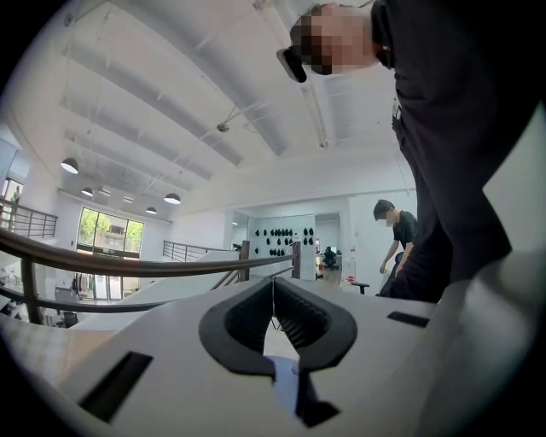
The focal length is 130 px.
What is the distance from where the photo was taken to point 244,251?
3119mm

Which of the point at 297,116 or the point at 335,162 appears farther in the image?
the point at 335,162

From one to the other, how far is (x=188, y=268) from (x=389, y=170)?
3403 mm

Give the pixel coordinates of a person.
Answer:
[393,247]

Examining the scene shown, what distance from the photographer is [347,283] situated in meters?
2.326

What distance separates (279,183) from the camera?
3129mm

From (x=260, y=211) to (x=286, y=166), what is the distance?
1.918m

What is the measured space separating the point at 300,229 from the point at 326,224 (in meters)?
1.186

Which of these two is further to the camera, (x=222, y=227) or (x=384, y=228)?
(x=222, y=227)

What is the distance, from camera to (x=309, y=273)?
3913mm

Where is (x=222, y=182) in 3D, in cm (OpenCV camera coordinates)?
(-166.7, -110.4, 405.4)

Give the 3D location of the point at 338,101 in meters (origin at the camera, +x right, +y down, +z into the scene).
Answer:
(1.150, -1.990, 1.681)

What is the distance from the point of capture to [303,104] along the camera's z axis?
6.227 ft

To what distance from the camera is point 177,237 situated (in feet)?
15.678

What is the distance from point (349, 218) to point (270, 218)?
277.3 cm

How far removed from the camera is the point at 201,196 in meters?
4.389

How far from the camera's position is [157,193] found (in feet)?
15.048

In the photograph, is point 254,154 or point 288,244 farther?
point 288,244
